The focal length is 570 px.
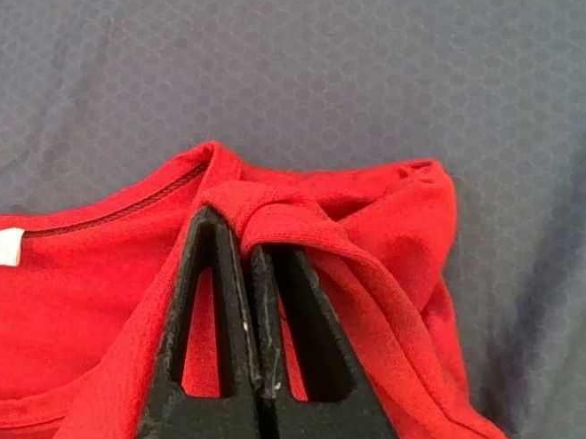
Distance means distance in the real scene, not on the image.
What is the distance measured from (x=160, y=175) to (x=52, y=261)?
0.204 feet

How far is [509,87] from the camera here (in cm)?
25.3

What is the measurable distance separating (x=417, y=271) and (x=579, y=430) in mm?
88

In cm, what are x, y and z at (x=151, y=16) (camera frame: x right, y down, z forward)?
(-6.8, -9.8, 26.9)

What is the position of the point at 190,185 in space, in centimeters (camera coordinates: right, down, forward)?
(-4.4, -1.5, 24.2)

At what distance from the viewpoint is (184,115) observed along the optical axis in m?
0.26

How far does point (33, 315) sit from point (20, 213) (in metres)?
0.05

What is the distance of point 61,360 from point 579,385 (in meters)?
0.20

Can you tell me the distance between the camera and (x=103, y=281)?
0.789 feet

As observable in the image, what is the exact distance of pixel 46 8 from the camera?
27.3cm

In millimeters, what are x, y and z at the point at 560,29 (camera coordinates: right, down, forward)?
(106, -77, 256)

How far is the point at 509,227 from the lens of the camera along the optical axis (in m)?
0.24

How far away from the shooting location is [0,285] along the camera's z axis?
0.788 ft

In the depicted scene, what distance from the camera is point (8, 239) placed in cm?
24.4

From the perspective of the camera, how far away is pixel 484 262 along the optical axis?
9.48 inches

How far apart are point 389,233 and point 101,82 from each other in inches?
6.09

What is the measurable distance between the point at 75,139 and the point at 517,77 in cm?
19.4

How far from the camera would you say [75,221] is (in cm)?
24.7
